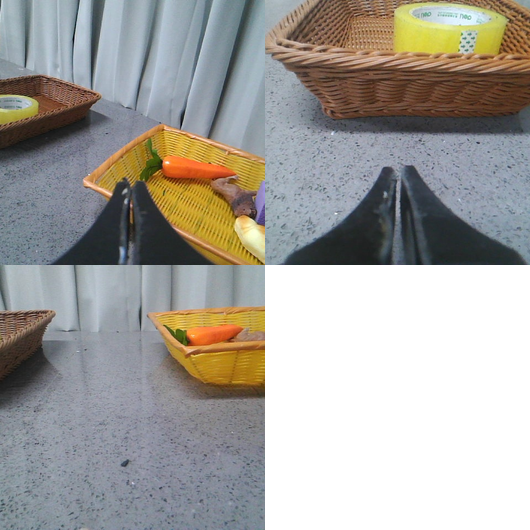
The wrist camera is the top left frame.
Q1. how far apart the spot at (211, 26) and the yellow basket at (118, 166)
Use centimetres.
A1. About 40.5 cm.

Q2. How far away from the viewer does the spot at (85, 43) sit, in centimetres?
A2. About 85.6 cm from the camera.

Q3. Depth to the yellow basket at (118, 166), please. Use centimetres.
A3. Roughly 45.0 cm from the viewpoint.

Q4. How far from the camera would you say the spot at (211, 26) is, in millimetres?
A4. Its depth is about 625 mm.

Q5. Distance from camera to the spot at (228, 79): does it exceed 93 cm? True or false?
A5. False.

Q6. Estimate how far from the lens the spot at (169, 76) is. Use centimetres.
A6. Roughly 71.0 cm from the viewpoint.

